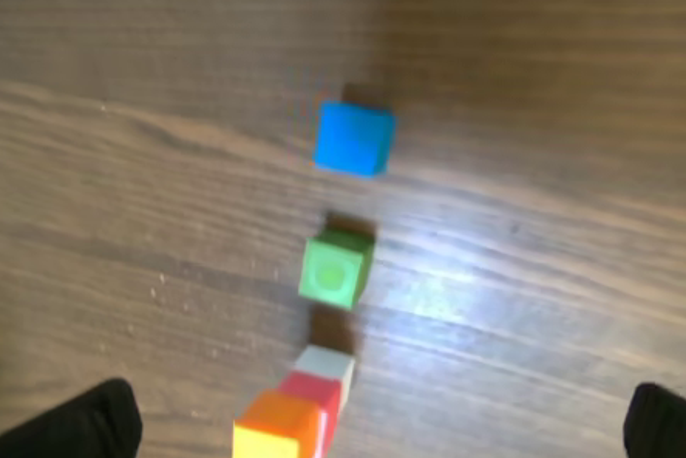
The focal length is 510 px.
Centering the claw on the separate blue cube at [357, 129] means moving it 13 millimeters left and 19 millimeters up.
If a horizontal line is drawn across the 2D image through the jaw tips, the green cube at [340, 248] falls above it.
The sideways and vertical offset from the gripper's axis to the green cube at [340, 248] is 20 millimeters left and 29 millimeters down.
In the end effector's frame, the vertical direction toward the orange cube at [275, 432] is down.
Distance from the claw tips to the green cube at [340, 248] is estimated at 125 millimeters.
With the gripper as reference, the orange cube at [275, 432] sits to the left.
